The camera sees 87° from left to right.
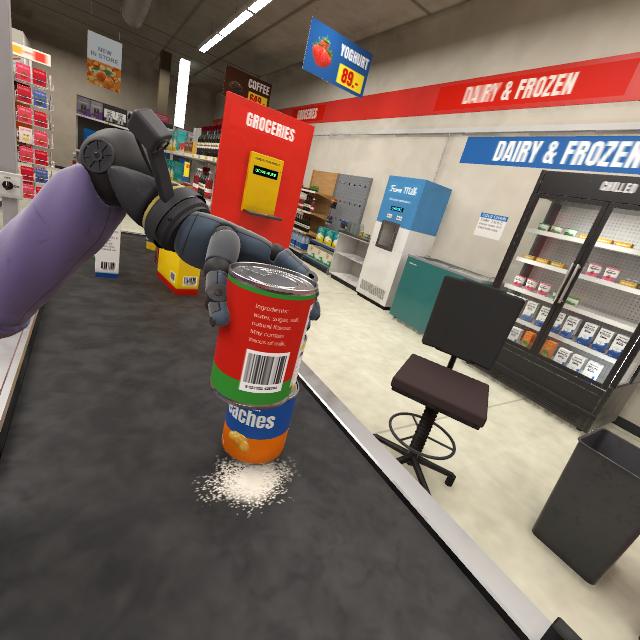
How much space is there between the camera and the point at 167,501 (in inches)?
16.52

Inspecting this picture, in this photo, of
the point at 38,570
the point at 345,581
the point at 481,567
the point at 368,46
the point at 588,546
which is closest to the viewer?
the point at 38,570

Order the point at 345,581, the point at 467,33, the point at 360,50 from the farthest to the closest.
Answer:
the point at 360,50
the point at 467,33
the point at 345,581

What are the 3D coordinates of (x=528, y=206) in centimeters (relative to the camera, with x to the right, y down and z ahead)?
(194.3, -105.8, 315.1)

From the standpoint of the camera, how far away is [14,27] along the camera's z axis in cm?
1014.1

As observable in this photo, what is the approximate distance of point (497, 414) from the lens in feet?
8.98

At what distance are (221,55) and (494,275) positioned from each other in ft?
30.81

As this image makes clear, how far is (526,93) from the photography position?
12.528 ft

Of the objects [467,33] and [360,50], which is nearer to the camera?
[467,33]

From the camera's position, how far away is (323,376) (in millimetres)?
2607

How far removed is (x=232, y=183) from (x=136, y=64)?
12851 millimetres

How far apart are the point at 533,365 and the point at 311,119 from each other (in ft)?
22.88

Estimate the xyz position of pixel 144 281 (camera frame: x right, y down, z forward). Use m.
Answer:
(-0.580, -0.127, 1.118)

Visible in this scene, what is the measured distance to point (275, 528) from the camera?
422 mm

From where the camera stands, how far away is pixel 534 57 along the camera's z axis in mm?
3767

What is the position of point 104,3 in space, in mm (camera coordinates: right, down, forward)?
(-4860, -7138, 7626)

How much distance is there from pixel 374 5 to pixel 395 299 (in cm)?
447.7

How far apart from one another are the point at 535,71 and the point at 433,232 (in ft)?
6.52

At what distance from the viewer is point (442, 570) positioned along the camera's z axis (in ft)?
1.39

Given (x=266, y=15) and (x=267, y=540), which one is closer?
(x=267, y=540)

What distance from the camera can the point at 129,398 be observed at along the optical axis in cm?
57.6

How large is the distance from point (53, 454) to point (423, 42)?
658.4cm
